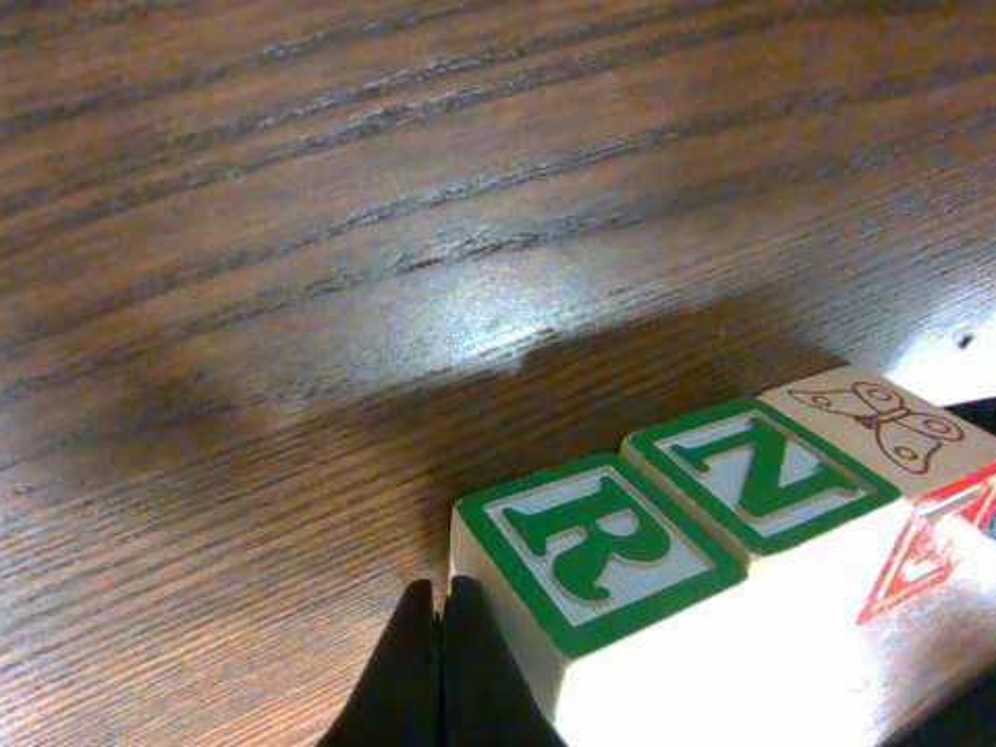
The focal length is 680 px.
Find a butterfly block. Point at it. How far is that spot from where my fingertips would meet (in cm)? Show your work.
Where the fingertips would meet: pixel (441, 613), depth: about 9.5 cm
Butterfly block: pixel (947, 463), depth: about 10.4 cm
Forward = object depth - fingertip depth = 10.4 - 9.5 = 0.9 cm
Right of the fingertips: about 7.9 cm
Down from the fingertips: about -2.0 cm
Straight-line distance = sqrt(forward^2 + right^2 + down^2) = sqrt(0.9^2 + 7.9^2 + (-2.0)^2) = 8.2 cm
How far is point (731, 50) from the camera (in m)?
0.082
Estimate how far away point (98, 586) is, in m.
0.079
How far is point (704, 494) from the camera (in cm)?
9.6
